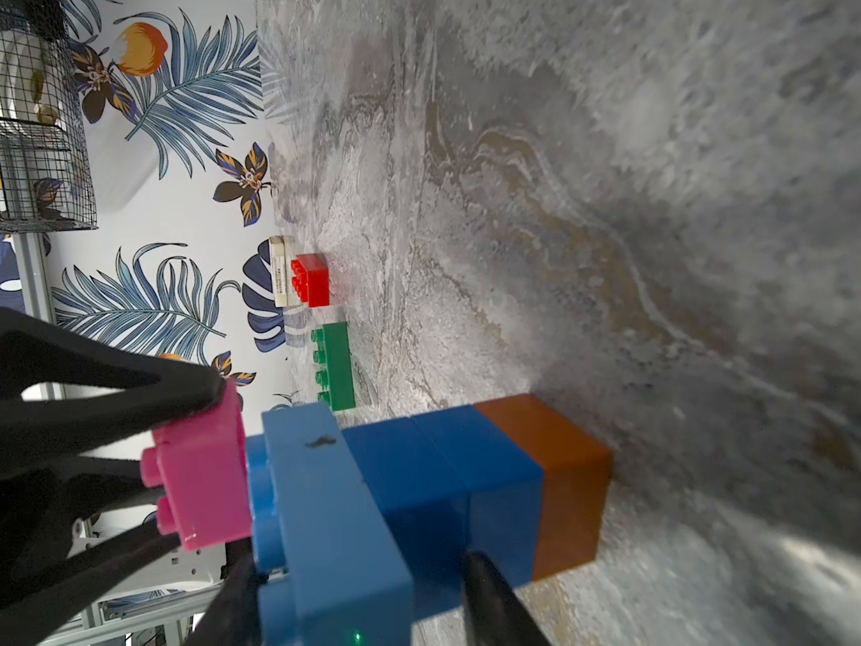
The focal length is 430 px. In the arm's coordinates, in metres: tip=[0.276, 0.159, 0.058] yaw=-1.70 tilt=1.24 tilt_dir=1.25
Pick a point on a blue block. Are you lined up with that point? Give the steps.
Blue block: at (437, 486)
Where the gripper would land if it went straight down: (579, 521)
Gap right in the picture ≈ 0.003 m
Gap up in the picture ≈ 0.022 m
Picture right, in the arm's axes = (cos(yaw), sin(yaw)) = (cos(-1.70), sin(-1.70)) = (-0.129, -0.992)
Picture up, in the arm's axes = (-sin(yaw), cos(yaw)) = (0.992, -0.129)
Move = gap right × picture right + gap up × picture up = 0.003 × (-0.129, -0.992) + 0.022 × (0.992, -0.129) = (0.021, -0.006) m
Goal = tip + move = (0.276, 0.159) + (0.021, -0.006) = (0.297, 0.153) m
Length of the move = √(0.021² + (-0.006)²) = 0.022 m
Lined up (within 0.02 m)? 0.022 ≥ 0.02, so no
